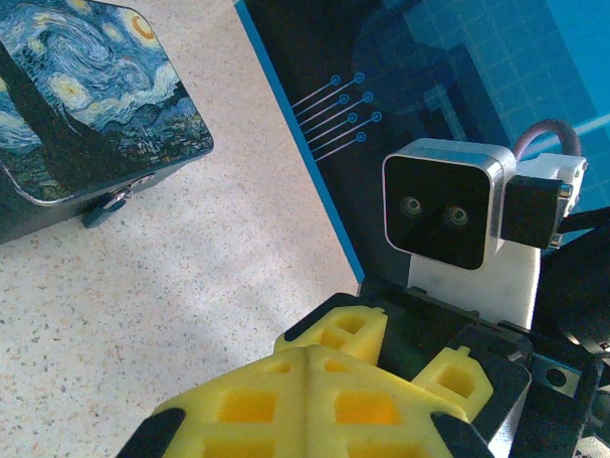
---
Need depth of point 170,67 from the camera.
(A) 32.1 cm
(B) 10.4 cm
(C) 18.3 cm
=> (A)
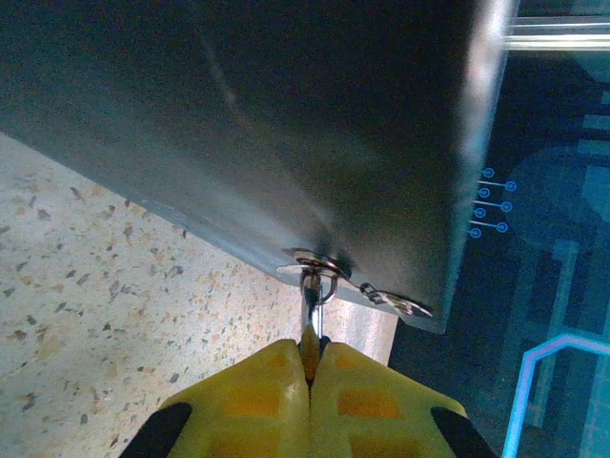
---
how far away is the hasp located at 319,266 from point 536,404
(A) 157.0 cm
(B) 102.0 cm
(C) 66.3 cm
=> (C)
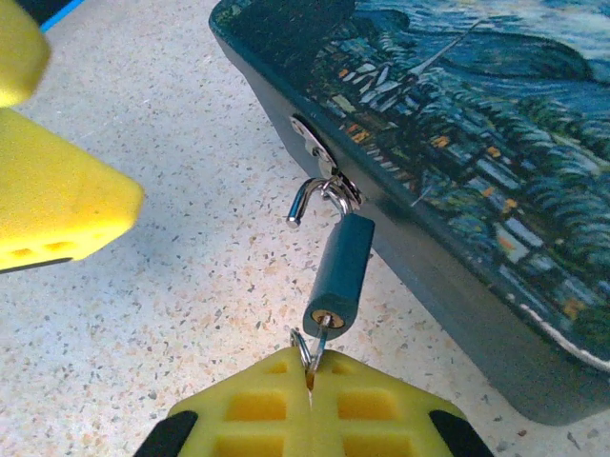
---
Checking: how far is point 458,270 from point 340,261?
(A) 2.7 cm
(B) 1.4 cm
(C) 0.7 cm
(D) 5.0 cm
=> (A)
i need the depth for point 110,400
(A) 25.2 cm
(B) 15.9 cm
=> (B)
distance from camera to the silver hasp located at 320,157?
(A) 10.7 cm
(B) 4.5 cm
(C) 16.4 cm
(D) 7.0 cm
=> (A)
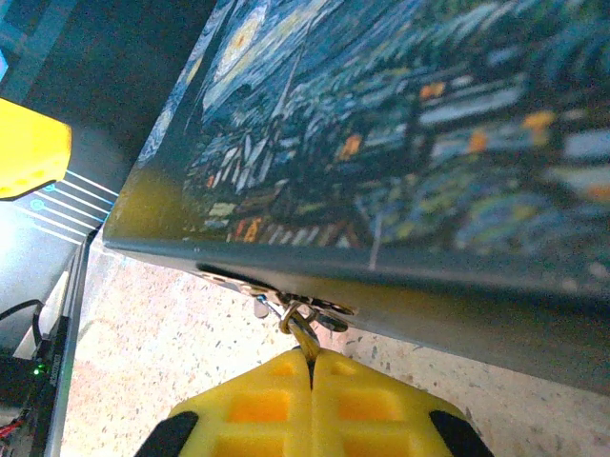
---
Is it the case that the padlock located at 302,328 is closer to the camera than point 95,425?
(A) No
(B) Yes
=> (B)
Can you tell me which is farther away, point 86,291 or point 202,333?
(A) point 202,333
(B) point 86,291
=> (B)
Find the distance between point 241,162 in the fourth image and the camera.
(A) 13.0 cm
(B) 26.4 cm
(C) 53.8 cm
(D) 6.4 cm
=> (D)
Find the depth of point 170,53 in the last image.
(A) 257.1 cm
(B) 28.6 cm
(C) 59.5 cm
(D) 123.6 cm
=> (C)
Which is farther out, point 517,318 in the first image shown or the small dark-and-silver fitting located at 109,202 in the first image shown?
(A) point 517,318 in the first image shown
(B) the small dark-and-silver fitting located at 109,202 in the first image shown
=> (B)
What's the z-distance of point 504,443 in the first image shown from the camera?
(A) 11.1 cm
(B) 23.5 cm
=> (A)
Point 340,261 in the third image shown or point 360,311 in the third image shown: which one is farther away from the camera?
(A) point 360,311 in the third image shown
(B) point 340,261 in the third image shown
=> (A)
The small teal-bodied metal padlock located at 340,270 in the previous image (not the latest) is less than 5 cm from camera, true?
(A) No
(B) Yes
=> (A)
